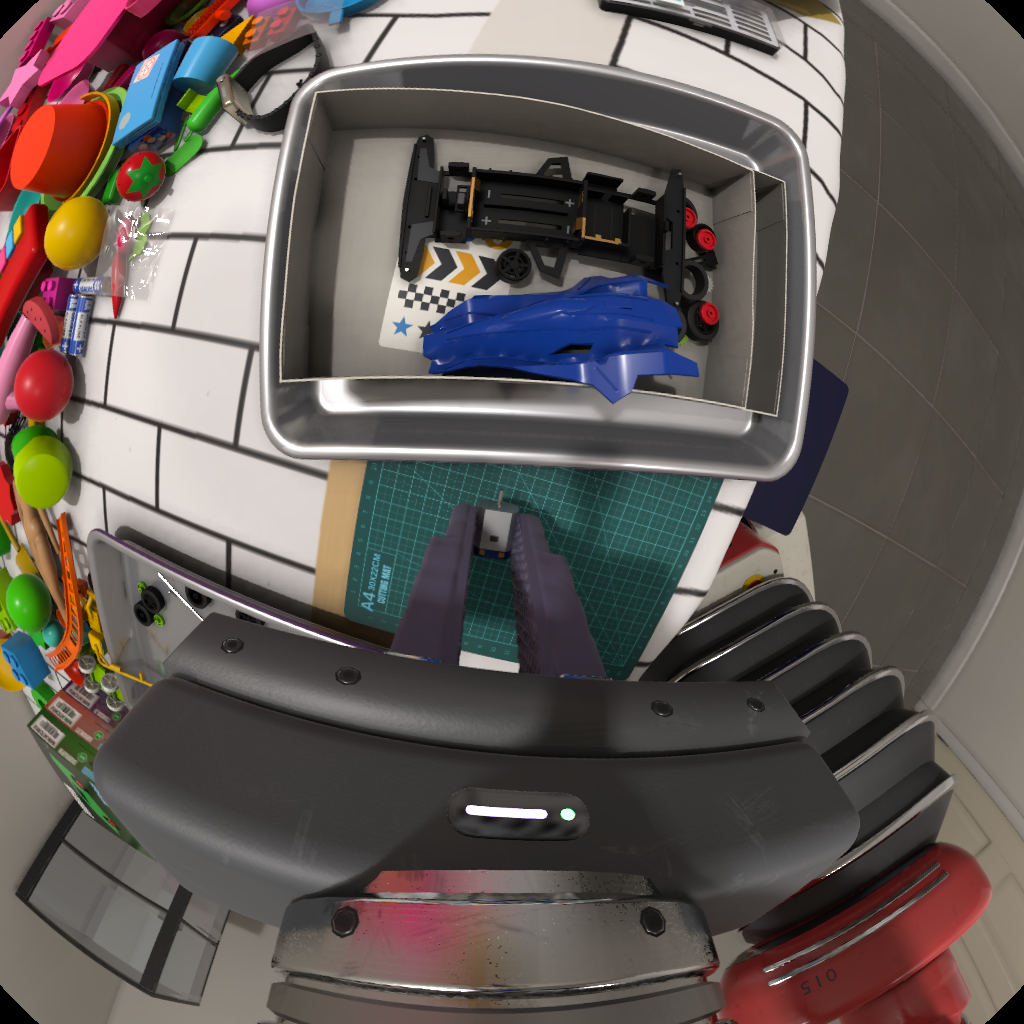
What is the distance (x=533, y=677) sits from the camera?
0.076 metres

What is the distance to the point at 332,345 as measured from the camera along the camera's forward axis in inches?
7.22

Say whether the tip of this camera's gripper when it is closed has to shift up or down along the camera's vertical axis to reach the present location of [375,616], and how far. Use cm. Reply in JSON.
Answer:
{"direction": "down", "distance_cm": 6.3}

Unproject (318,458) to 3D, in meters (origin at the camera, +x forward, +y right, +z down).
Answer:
(0.206, -0.103, -0.028)

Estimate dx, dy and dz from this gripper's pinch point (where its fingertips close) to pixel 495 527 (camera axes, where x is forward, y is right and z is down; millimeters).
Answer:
(-10, 1, -3)

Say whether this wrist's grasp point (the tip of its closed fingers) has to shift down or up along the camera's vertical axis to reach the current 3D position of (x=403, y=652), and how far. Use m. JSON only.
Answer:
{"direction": "down", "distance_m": 0.023}

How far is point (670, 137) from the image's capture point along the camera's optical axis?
0.140m

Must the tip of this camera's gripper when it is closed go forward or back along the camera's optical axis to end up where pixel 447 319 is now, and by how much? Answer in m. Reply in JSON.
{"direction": "back", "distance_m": 0.022}

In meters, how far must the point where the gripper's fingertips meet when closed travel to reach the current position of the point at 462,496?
0.051

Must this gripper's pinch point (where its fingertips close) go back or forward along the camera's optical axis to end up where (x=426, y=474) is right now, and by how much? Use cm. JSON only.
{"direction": "forward", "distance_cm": 3.7}

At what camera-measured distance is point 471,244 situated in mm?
179

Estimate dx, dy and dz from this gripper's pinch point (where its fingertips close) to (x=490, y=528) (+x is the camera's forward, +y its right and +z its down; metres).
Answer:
(-0.010, -0.001, -0.002)

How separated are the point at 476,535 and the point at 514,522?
0.019 m

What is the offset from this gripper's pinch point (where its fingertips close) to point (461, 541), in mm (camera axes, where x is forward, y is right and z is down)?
(-50, -10, 1)

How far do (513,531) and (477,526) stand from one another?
0.69 inches

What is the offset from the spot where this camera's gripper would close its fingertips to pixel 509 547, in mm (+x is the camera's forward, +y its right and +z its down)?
(-4, 7, 7)

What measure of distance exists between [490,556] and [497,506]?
25 mm

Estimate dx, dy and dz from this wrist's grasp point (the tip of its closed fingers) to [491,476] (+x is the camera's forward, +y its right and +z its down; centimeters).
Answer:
(3.9, -0.3, -3.1)

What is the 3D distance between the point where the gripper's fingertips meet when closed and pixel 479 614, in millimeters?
93

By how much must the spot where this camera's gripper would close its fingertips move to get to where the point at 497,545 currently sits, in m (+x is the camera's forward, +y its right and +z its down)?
(-0.006, 0.002, 0.006)
